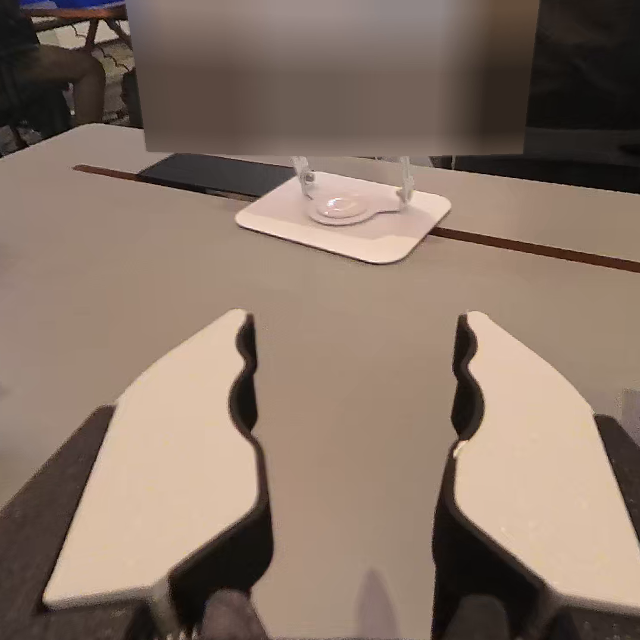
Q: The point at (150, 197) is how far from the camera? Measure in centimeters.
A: 67.5 cm from the camera.
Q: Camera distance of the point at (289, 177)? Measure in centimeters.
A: Somewhere near 68.6 cm.
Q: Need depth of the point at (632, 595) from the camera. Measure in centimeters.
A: Looks like 5.6 cm.
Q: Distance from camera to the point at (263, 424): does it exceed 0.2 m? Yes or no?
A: yes
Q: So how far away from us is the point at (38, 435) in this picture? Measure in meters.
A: Roughly 0.364 m.
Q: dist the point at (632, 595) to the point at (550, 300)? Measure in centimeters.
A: Approximately 40.6 cm.
